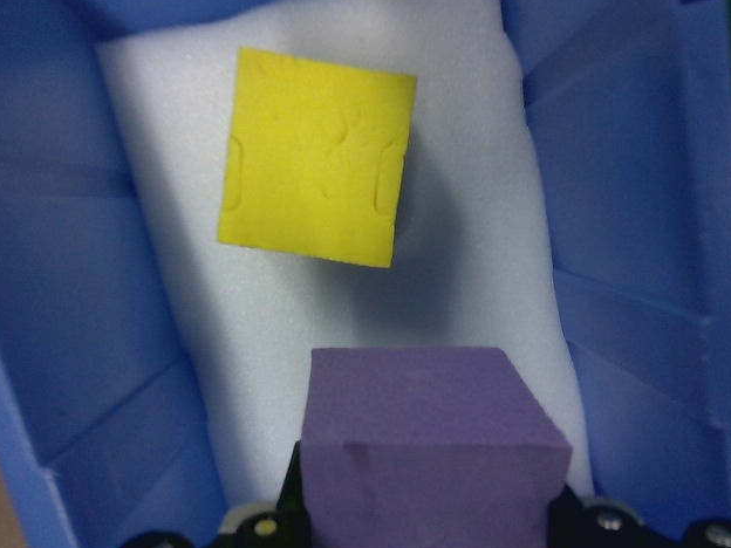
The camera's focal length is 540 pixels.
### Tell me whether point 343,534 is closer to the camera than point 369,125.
Yep

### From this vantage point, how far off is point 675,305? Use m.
0.151 meters

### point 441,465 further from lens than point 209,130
Nope

